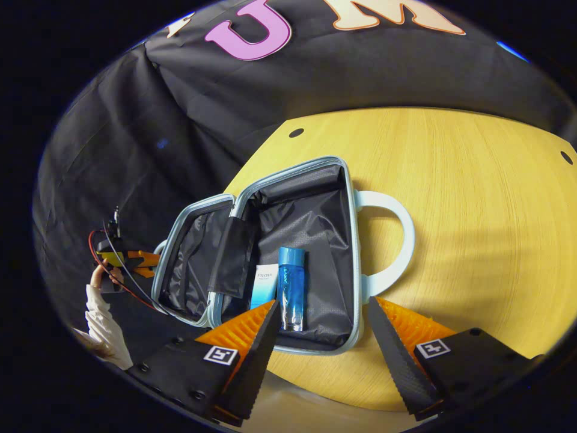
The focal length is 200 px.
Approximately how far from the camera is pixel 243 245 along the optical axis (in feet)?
1.10

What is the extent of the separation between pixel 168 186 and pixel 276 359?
960mm

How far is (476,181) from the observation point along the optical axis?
0.720ft

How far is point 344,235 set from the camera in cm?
27.5

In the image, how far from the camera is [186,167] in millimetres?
896

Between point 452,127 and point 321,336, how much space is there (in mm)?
592

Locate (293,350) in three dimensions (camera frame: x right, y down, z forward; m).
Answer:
(-0.002, 0.155, 0.154)

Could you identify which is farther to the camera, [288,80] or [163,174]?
[163,174]

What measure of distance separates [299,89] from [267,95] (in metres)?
0.15

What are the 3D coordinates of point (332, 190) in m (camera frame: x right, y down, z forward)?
(0.078, -0.054, 0.339)

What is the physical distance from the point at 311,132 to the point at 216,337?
65.5 cm

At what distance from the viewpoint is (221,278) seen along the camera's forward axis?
280 millimetres

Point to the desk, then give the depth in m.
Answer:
(476, 198), 0.208 m

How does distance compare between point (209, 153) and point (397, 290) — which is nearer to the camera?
point (397, 290)

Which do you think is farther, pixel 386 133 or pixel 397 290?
pixel 386 133

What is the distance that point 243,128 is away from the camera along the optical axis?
2.887 feet

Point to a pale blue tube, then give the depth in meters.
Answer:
[264, 286], 0.297 meters

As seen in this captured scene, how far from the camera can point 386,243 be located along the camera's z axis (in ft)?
0.86

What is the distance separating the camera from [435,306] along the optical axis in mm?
169
